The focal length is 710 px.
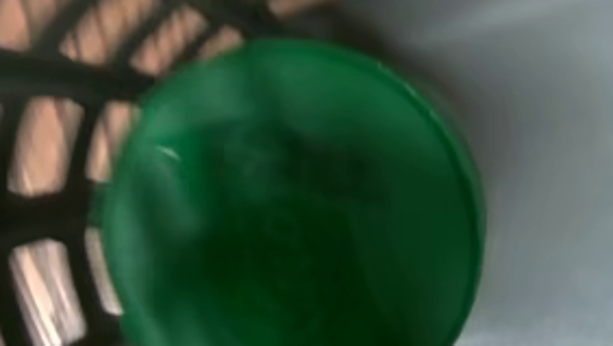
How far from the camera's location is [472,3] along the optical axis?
0.181 m

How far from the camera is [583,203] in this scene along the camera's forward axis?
0.597 feet

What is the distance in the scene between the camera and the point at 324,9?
18.8cm

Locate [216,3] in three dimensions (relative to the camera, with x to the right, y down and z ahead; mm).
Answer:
(-20, -38, 158)

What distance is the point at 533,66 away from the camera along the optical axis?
18.0cm

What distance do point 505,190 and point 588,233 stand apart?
25mm

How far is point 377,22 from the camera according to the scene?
0.615 ft

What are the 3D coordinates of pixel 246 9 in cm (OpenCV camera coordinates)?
(-1.4, -3.9, 17.0)

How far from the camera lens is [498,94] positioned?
184mm

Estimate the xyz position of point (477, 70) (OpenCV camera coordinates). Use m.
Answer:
(0.045, -0.027, 0.184)

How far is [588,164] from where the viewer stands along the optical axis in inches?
7.10

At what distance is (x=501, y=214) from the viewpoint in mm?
187

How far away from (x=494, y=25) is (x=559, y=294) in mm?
74

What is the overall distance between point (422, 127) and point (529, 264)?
9.2 cm

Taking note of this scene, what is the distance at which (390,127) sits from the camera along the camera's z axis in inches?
4.43
